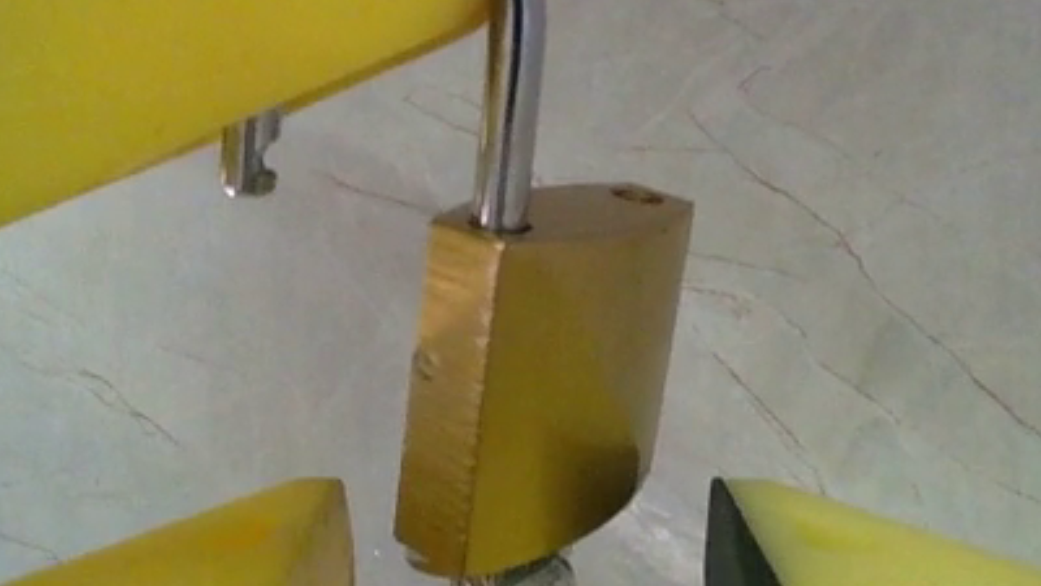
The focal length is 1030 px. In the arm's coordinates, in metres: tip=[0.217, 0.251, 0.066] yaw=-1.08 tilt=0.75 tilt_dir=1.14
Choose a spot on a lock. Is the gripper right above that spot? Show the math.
Lock: at (542, 391)
Spot straight below the gripper: (729, 438)
Offset right in the picture: about 0.011 m (as if seen from straight overhead; perspective puts the point's pixel left of the landing spot)
Offset up in the picture: about 0.014 m
Picture right, in the arm's axes = (cos(yaw), sin(yaw)) = (cos(-1.08), sin(-1.08)) = (0.471, -0.882)
Picture up, in the arm's axes = (-sin(yaw), cos(yaw)) = (0.882, 0.471)
Move = offset right * picture right + offset up * picture up = 0.011 * (0.471, -0.882) + 0.014 * (0.882, 0.471) = (0.018, -0.003) m
Target = tip + move = (0.217, 0.251) + (0.018, -0.003) = (0.235, 0.248) m
Length of the move = sqrt(0.018^2 + (-0.003)^2) = 0.018 m
Lined up (within 0.02 m)? 0.018 < 0.02, so yes
